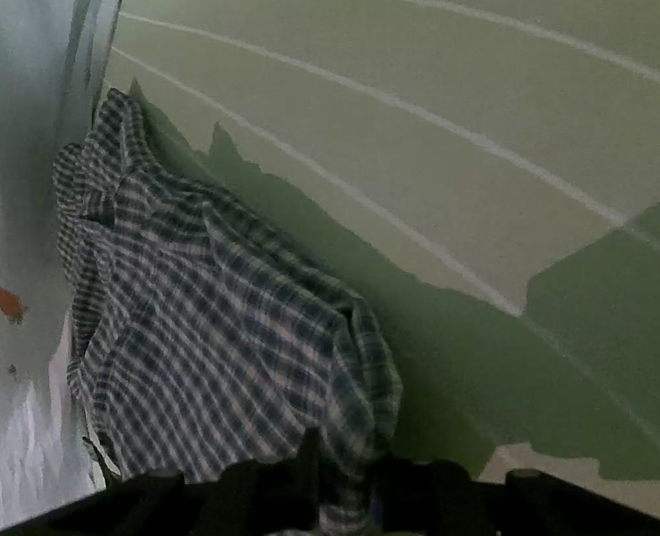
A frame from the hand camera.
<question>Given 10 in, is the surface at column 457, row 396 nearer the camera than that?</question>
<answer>yep</answer>
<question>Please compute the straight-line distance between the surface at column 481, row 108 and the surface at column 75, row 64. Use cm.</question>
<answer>48 cm</answer>
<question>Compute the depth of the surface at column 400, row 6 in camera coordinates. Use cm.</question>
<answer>15 cm</answer>
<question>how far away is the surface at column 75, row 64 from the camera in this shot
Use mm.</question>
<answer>442 mm</answer>
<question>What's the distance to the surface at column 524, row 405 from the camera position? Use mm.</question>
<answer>123 mm</answer>
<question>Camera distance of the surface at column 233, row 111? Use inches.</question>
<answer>9 in</answer>
